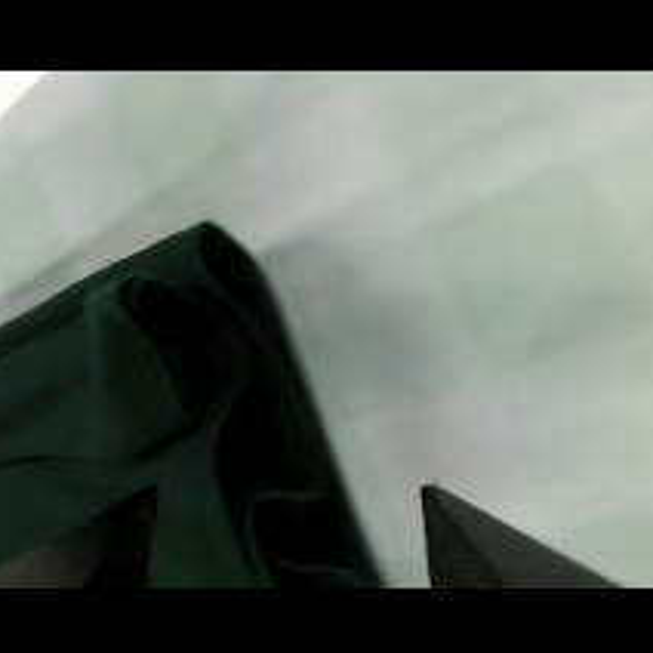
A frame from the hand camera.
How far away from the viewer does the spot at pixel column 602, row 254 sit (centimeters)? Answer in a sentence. The distance between the lens and the spot at pixel column 602, row 254 is 16.4 cm.
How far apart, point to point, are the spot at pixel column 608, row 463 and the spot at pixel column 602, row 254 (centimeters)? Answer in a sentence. From the spot at pixel column 608, row 463 to the spot at pixel column 602, row 254 it is 4.8 cm.
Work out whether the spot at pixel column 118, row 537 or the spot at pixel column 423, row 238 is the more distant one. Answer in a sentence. In this photo, of the spot at pixel column 118, row 537 and the spot at pixel column 423, row 238, the more distant one is the spot at pixel column 423, row 238.
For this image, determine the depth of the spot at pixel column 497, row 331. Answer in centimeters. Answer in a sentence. The spot at pixel column 497, row 331 lies at roughly 17.6 cm from the camera.
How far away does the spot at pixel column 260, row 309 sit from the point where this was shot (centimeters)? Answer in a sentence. In this image, the depth of the spot at pixel column 260, row 309 is roughly 20.1 cm.
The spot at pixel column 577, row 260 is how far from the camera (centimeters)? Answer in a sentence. In camera coordinates, the spot at pixel column 577, row 260 has a depth of 16.7 cm.
